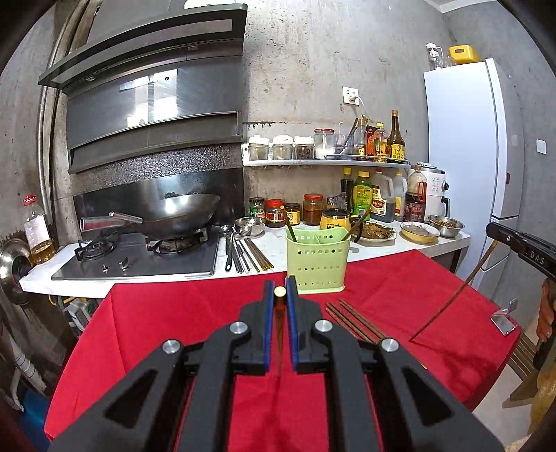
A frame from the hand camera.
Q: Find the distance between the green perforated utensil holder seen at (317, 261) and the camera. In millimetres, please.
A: ~451 mm
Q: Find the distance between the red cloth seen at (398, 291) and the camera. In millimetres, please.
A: ~454 mm
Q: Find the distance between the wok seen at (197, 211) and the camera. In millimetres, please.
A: ~605 mm
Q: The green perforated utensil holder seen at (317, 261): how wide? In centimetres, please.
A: ~13.1 cm
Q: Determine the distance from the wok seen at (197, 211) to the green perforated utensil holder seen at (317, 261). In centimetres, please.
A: ~37.9 cm
